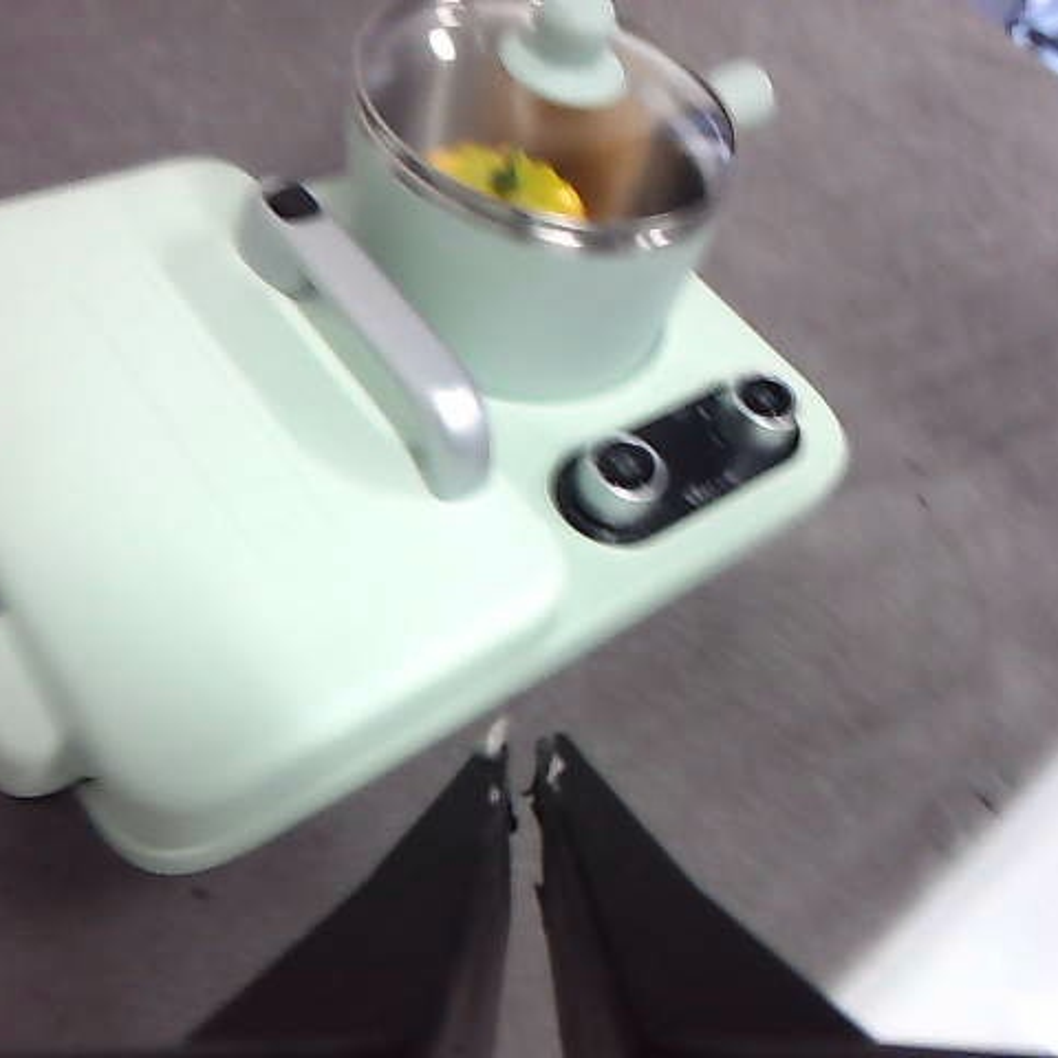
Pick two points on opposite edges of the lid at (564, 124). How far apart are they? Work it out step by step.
Actual span: about 15.3 cm
Endpoints: (364, 124), (732, 124)
Span in pixels = 732 - 364 = 368 px
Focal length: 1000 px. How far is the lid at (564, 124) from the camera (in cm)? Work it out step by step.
Distance = focal length * actual span / span in pixels = 1000 * 15.3 / 368 = 41.6 cm
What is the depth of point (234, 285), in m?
0.38
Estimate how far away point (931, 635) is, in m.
0.48
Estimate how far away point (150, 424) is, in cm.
34.1
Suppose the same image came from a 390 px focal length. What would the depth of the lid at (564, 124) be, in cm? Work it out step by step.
Distance = focal length * actual span / span in pixels = 390 * 15.3 / 368 = 16.2 cm
